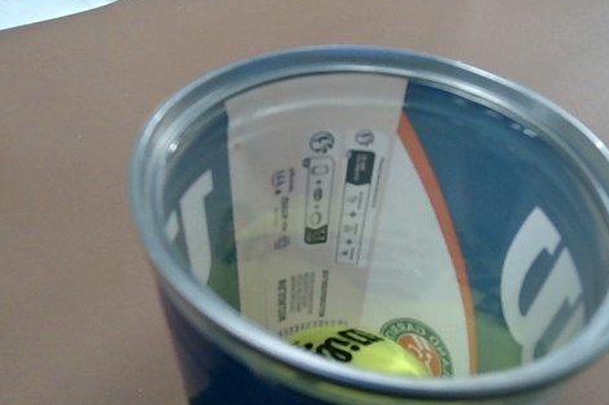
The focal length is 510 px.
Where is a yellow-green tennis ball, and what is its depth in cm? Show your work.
Location: (347, 344)
Edges: (300, 331), (425, 366)
Apparent size = √((425 - 300)² + (366 - 331)²) = 130 px
True size ≈ 4.1 cm
Depth = focal length × true size / apparent size = 510 × 4.1 / 130 = 16.1 cm
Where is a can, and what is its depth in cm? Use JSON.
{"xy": [401, 195], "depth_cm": 12.4}
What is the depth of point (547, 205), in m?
0.100
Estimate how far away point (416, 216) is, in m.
0.126
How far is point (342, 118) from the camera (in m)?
0.110
